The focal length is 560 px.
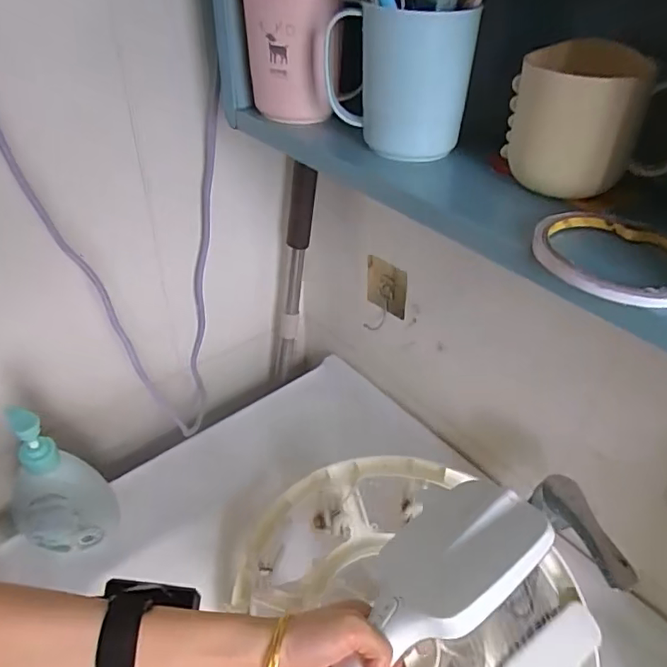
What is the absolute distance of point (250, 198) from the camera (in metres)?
0.673

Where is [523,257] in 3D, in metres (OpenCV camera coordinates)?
(0.109, -0.043, 0.316)

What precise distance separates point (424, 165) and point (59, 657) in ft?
1.355

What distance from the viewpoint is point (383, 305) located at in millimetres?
711

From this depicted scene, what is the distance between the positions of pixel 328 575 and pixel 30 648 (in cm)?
28.4

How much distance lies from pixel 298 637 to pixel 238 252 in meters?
0.471

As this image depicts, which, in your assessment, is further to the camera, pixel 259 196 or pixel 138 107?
pixel 259 196

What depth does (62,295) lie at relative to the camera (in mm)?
580

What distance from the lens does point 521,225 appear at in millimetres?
336

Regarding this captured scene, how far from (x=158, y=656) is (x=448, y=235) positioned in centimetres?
33.1

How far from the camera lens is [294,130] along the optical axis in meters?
0.463

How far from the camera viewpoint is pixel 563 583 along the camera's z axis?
0.498 meters

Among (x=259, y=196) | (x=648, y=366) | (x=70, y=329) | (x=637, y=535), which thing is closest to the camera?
(x=648, y=366)

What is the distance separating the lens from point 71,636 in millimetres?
368

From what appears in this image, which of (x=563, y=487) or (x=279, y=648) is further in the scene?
(x=563, y=487)

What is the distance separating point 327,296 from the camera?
2.592ft

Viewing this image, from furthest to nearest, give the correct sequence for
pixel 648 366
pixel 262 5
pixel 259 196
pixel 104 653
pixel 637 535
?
pixel 259 196, pixel 637 535, pixel 648 366, pixel 262 5, pixel 104 653

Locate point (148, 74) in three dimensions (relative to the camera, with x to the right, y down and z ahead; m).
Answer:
(-0.178, -0.251, 0.546)

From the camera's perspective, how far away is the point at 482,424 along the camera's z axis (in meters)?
0.643

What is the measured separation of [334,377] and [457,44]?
1.667 feet

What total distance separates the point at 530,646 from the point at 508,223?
0.344m

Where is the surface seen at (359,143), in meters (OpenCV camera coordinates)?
(0.021, -0.148, 0.434)

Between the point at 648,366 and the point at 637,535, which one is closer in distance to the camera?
the point at 648,366
